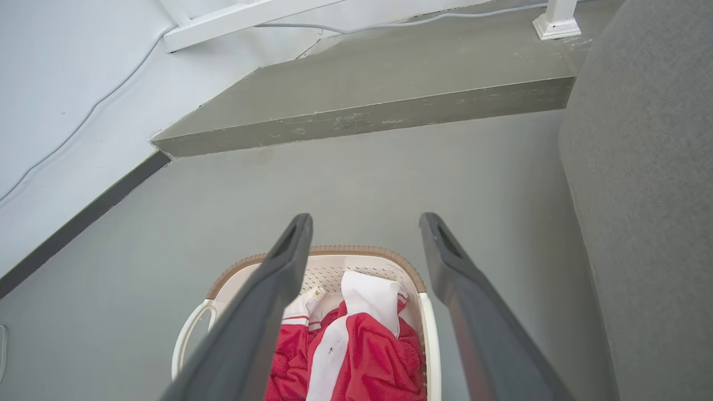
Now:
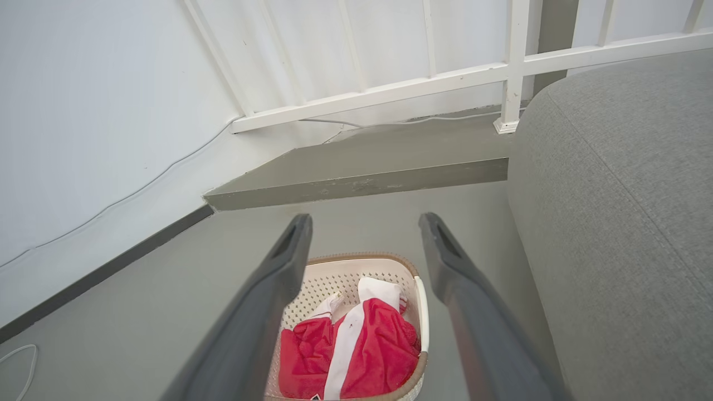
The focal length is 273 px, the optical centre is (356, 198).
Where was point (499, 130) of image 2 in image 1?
[542, 34]
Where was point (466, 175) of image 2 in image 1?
[490, 105]
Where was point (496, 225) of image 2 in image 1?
[529, 181]
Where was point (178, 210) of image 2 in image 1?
[124, 161]
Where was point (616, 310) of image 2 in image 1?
out of view
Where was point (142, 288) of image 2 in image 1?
[100, 259]
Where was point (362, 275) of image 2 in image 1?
[346, 268]
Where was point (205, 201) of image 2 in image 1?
[155, 148]
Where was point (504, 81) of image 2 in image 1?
out of view
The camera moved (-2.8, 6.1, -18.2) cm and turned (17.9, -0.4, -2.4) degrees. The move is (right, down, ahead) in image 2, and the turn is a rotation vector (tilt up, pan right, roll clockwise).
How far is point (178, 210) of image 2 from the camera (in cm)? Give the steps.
Same point in image 1: (124, 161)
Lens distortion: too large to triangulate
Depth ≈ 92.2 cm
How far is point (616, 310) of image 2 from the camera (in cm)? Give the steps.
Same point in image 1: out of view, so can't triangulate
Depth ≈ 21.4 cm
